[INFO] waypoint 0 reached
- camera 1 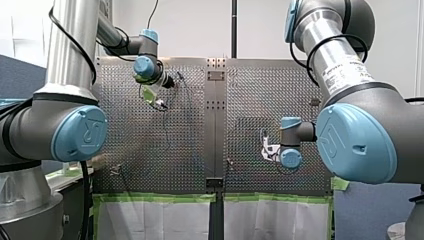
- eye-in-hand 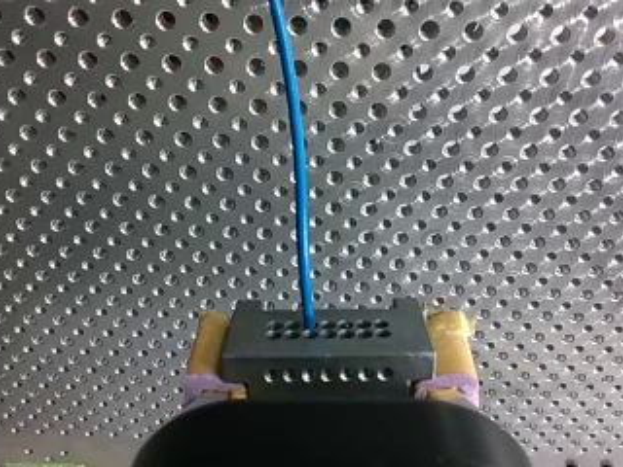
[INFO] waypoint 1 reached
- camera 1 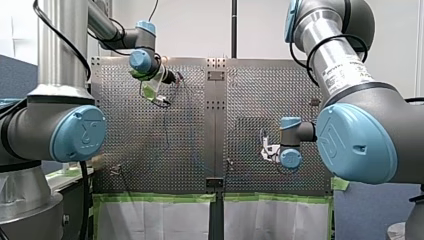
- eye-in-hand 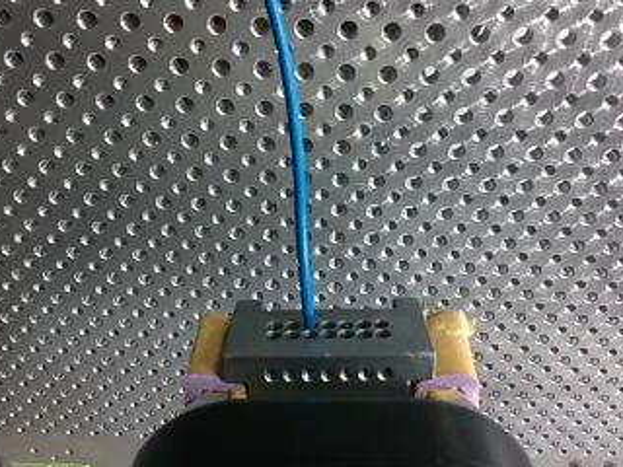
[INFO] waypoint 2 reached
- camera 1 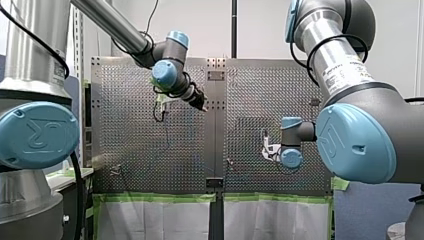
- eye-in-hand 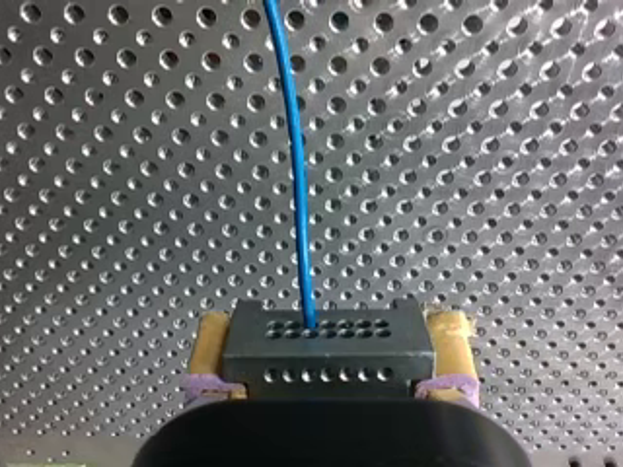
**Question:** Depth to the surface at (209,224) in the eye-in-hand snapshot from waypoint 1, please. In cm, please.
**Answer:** around 34.3 centimetres

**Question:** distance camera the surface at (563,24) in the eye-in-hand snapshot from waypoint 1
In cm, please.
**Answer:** around 26.5 centimetres

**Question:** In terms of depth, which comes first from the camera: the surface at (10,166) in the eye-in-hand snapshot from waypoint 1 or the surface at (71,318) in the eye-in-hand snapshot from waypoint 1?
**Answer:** the surface at (10,166) in the eye-in-hand snapshot from waypoint 1

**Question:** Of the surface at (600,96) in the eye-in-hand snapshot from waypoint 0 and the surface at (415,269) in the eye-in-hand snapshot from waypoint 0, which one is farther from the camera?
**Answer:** the surface at (415,269) in the eye-in-hand snapshot from waypoint 0

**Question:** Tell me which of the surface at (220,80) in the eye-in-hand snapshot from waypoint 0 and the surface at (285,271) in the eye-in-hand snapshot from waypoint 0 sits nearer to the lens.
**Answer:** the surface at (220,80) in the eye-in-hand snapshot from waypoint 0

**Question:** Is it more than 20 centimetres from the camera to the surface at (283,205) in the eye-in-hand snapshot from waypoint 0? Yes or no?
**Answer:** yes

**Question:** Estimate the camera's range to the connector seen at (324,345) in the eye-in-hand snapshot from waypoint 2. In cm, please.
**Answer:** around 11.3 centimetres

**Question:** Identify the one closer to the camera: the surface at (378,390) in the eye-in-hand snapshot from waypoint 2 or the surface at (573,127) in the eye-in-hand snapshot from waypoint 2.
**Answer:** the surface at (378,390) in the eye-in-hand snapshot from waypoint 2

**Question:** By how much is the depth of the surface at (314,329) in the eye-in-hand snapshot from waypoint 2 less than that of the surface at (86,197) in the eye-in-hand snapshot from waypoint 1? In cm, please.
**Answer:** 22.0 centimetres

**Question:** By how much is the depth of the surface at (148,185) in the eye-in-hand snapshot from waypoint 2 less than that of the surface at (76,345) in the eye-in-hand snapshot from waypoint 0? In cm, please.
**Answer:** 8.4 centimetres

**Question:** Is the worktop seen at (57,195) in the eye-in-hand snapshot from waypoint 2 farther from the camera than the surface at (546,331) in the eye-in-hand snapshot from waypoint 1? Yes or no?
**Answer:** no

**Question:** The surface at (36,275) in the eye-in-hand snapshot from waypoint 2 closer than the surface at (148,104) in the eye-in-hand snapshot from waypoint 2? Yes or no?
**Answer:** no

